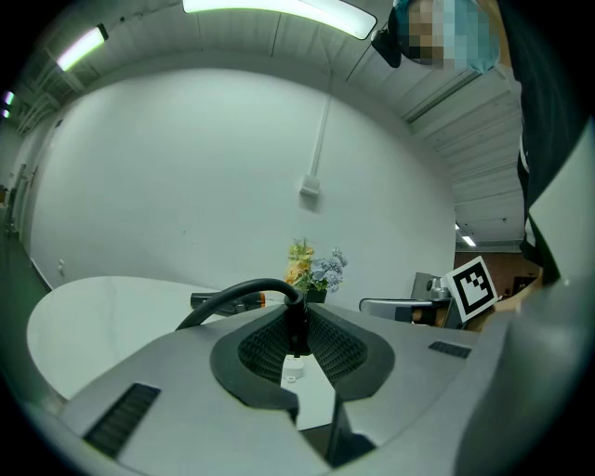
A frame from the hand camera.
From the camera, how far is the black plug at pixel (297, 329)? Roughly is fine.
=> 10 cm
distance camera the surface at (279, 275)
Roughly is fine.
=> 66 cm
Say the depth of the surface at (351, 169). Roughly is fine.
=> 80 cm
Could you estimate how far the surface at (335, 314) is from the camera? Roughly is fine.
=> 9 cm
Tell me the distance between the camera and the surface at (246, 332). Roughly is fine.
=> 6 cm
Would you say the surface at (362, 281) sits under 40 cm away from the camera? Reply YES or NO.
=> NO
Find the distance between the surface at (263, 218) and the camera. Roughly is fine.
=> 65 cm
